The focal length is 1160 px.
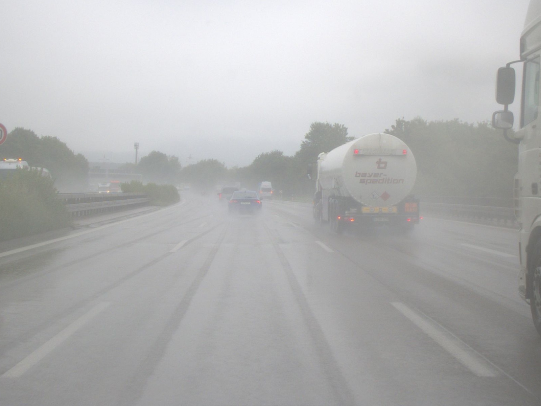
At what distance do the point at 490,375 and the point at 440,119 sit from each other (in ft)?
87.3

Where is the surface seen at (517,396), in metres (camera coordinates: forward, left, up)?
(8.50, -1.81, -1.41)

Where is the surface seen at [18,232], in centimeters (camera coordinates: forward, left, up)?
(3119, 679, -78)

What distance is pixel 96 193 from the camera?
119 feet

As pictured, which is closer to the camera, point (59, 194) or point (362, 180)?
point (362, 180)

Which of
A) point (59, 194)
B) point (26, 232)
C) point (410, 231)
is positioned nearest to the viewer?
point (26, 232)

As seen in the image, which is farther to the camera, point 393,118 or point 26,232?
point 393,118

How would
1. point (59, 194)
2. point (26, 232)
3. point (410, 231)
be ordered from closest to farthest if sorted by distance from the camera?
point (26, 232)
point (410, 231)
point (59, 194)

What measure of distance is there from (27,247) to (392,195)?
37.5 ft

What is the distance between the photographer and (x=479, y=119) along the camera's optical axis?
35.7 metres

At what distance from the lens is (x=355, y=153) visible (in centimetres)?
3594

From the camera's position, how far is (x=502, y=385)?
923 cm

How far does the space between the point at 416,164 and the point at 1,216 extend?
13.0 m

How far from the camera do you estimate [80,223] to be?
36.2 m

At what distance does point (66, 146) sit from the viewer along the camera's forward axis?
3621 cm

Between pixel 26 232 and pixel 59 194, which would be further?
pixel 59 194

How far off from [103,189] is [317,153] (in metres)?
6.79

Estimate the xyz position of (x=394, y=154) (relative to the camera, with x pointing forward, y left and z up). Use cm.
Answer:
(3580, -384, 148)

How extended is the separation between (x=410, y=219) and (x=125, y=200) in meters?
8.92

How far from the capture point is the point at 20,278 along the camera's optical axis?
35984mm

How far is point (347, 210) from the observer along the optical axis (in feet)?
118

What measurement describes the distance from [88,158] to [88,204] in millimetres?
1430

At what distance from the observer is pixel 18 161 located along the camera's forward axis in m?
35.9
